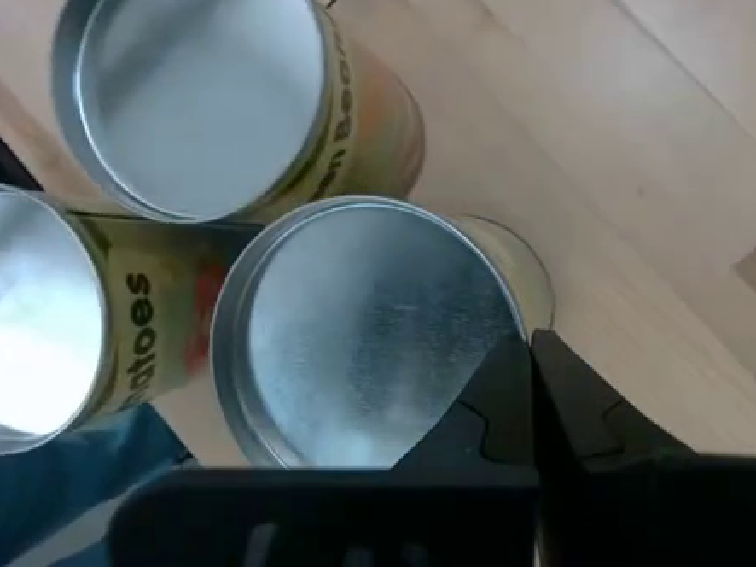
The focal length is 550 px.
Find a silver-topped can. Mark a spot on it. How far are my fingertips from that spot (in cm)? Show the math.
Where the fingertips would meet: at (514, 357), depth ≈ 10.9 cm
Silver-topped can: at (63, 299), depth ≈ 13.5 cm
Ahead = object depth - fingertip depth = 13.5 - 10.9 = 2.6 cm
Right of the fingertips ≈ -10.9 cm
Down from the fingertips ≈ -1.0 cm
Straight-line distance = sqrt(ahead^2 + right^2 + down^2) = sqrt(2.6^2 + (-10.9)^2 + (-1.0)^2) = 11.3 cm
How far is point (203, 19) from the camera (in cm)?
12.7
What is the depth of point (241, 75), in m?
0.128
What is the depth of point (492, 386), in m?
0.079
